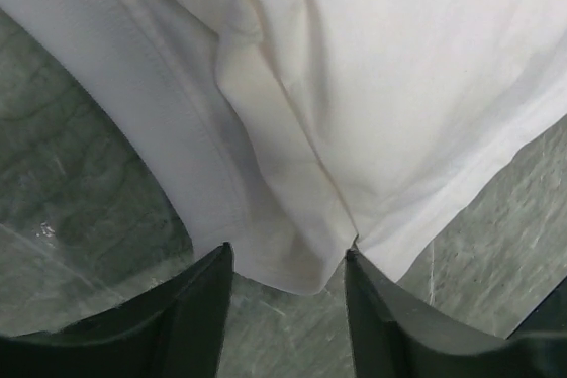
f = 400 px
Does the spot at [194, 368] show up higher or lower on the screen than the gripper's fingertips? lower
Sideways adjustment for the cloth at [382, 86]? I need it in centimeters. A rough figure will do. 3 cm to the right
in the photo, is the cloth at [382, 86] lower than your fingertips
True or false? false
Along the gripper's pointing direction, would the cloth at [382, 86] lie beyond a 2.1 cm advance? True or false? true
